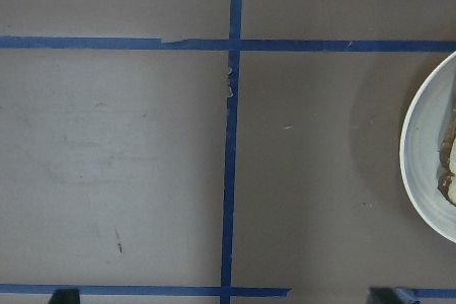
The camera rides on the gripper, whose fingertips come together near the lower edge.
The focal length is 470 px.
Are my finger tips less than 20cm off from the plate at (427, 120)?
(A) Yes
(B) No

B

